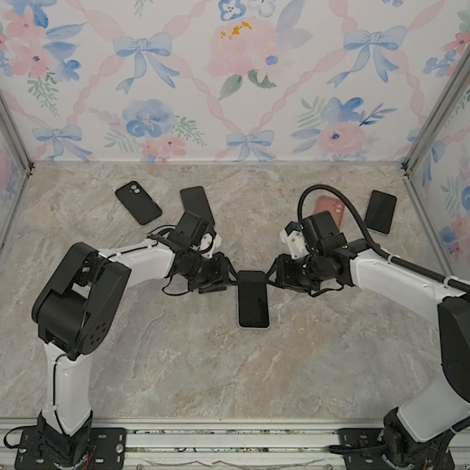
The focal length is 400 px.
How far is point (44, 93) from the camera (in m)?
1.077
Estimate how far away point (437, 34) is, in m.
0.950
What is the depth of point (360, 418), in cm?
80.5
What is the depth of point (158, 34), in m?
0.962
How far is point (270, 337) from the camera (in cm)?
90.1
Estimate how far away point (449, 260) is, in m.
1.079
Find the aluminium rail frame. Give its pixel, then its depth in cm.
(169, 463), 74.6 cm
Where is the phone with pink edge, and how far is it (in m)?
(190, 197), 1.156 m
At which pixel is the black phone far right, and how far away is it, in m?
(378, 214), 1.115 m
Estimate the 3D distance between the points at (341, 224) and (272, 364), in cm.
43.5
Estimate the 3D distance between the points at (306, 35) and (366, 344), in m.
0.726
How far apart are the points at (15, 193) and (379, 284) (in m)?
1.036
